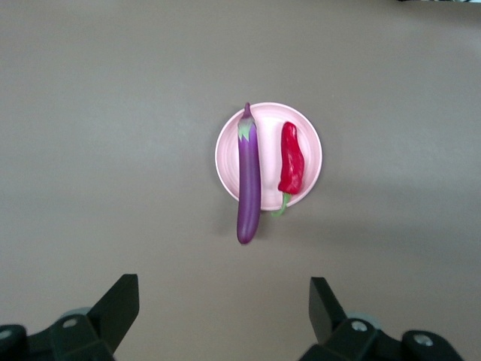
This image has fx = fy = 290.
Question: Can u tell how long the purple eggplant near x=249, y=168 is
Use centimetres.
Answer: I make the purple eggplant near x=249, y=168 about 24.5 cm.

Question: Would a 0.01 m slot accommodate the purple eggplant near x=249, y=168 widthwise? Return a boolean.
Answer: False

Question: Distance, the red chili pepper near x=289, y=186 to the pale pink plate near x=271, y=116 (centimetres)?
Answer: 13.7 cm

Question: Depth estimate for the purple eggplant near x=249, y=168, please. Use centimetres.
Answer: About 51.2 cm.

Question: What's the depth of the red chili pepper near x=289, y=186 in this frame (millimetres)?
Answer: 526 mm from the camera.

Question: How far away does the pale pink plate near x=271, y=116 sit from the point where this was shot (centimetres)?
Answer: The camera is 55.0 cm from the pale pink plate near x=271, y=116.

